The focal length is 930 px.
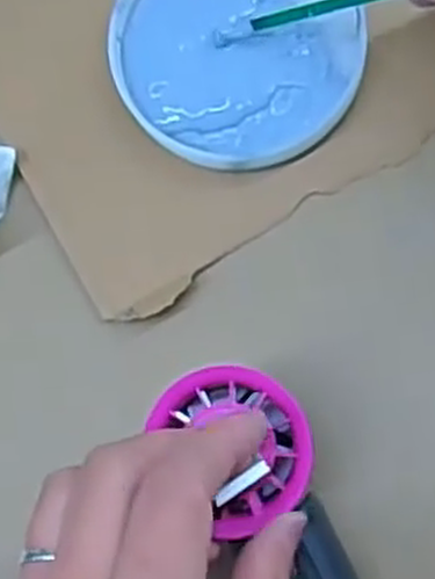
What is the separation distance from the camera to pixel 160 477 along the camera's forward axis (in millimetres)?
260

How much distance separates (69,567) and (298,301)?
0.171 metres

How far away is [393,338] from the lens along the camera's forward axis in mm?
388

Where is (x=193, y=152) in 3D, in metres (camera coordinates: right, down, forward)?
(-0.009, -0.055, 0.377)

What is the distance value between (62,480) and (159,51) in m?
0.187

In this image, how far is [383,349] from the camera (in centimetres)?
38.8

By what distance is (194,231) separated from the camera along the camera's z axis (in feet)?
1.256

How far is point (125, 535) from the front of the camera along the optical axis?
9.83 inches

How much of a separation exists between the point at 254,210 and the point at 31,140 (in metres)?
0.097

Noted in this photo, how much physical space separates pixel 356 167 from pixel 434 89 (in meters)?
0.044

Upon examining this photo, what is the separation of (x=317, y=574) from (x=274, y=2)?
23.0 centimetres

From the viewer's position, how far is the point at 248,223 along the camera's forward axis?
0.380 metres

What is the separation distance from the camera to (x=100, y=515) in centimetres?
25.8

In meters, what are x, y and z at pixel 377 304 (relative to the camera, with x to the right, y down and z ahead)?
(0.068, 0.006, 0.389)

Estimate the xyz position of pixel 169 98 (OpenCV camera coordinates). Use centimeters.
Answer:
(-1.9, -7.7, 38.2)

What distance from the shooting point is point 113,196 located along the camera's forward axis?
0.390 metres

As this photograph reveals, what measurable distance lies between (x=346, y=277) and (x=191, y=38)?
117 millimetres

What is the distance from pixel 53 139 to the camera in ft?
1.297
